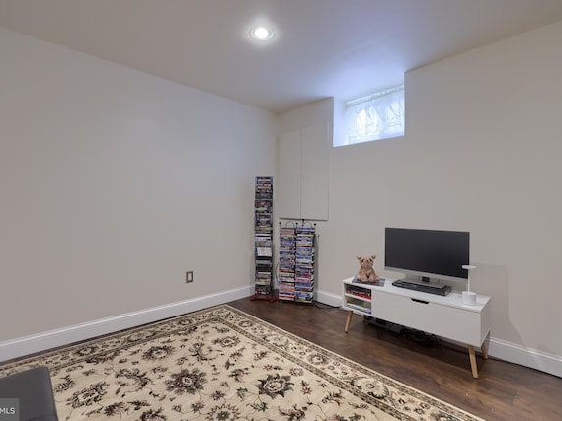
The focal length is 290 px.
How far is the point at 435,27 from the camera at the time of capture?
7.18 feet

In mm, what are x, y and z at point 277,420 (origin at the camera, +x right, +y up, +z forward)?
(-27, -1191, 1634)

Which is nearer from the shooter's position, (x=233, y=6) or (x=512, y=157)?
(x=233, y=6)

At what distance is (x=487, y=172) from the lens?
2479 mm

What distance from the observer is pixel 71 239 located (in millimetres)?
2455

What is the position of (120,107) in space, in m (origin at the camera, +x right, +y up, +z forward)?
(-1.57, 1.00, 2.72)

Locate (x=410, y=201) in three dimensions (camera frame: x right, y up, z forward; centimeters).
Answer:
(127, 9, 292)

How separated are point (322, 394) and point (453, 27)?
9.01 ft

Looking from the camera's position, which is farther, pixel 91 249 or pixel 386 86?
pixel 386 86

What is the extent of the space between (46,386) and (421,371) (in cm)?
229

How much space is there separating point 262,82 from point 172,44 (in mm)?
1018

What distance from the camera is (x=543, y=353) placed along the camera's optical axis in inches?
88.0

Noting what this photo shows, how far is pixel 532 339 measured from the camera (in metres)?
2.28

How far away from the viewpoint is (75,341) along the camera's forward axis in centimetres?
245

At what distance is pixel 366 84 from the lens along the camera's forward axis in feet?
10.3

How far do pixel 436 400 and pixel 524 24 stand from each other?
2.68m

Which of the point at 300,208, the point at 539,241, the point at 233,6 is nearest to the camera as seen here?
the point at 233,6

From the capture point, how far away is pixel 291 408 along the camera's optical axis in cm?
173

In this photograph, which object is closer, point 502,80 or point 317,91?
point 502,80

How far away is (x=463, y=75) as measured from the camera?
8.44 feet

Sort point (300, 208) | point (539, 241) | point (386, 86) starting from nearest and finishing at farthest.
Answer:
point (539, 241), point (386, 86), point (300, 208)

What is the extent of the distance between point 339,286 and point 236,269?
1.31 metres

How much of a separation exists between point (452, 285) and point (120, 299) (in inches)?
123
